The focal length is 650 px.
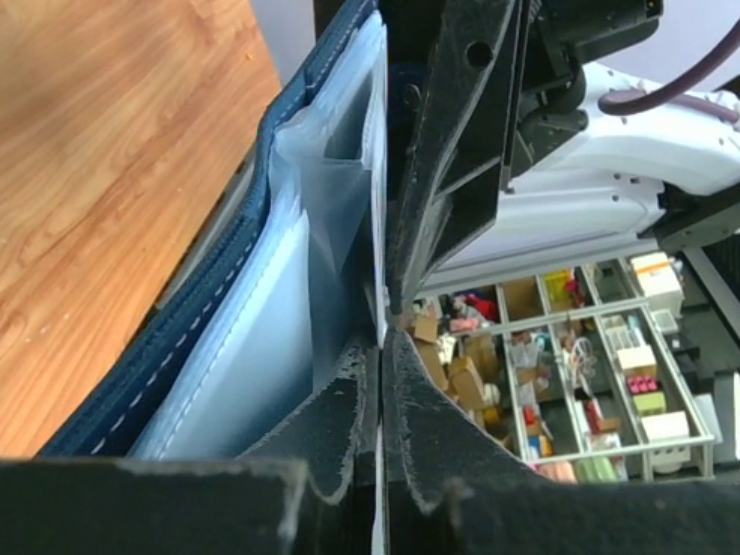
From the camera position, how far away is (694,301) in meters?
4.923

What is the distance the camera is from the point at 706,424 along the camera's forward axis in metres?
4.299

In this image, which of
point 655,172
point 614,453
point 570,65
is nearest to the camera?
point 570,65

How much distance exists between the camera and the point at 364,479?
72mm

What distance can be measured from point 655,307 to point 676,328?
21.4 cm

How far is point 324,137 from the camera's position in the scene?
0.402ft

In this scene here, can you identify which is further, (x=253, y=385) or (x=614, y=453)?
(x=614, y=453)

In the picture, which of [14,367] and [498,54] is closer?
[498,54]

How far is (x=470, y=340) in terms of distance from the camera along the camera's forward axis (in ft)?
17.167

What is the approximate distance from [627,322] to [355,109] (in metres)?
5.156

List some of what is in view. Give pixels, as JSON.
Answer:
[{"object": "credit card", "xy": [385, 248]}]

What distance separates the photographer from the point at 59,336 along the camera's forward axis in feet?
1.010

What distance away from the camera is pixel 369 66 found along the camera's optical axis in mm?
137

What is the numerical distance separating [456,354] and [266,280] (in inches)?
196.62

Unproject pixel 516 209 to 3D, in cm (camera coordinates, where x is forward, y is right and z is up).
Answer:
(48.9, 11.1, 5.1)

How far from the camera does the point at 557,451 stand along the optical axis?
4.555 m

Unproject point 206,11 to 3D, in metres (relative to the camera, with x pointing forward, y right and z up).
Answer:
(0.561, -0.141, 0.231)
